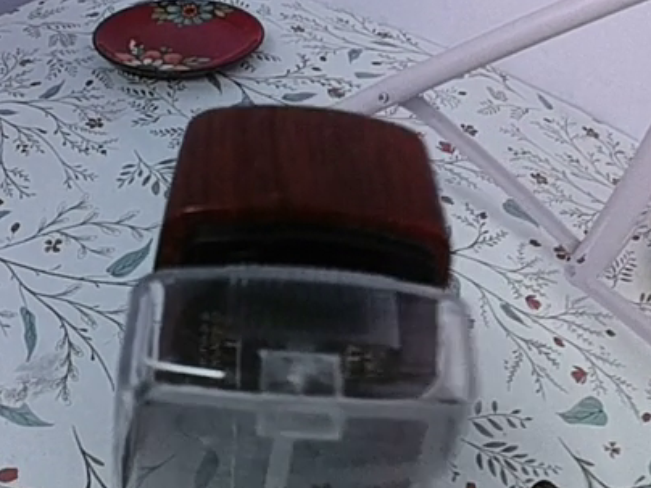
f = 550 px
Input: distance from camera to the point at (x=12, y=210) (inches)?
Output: 12.4 in
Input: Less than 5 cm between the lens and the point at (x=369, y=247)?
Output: nope
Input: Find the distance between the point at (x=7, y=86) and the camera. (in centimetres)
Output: 41.0 cm
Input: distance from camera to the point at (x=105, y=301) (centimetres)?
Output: 28.2 cm
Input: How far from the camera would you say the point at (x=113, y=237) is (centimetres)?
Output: 31.4 cm
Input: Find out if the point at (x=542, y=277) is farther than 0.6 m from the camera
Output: nope
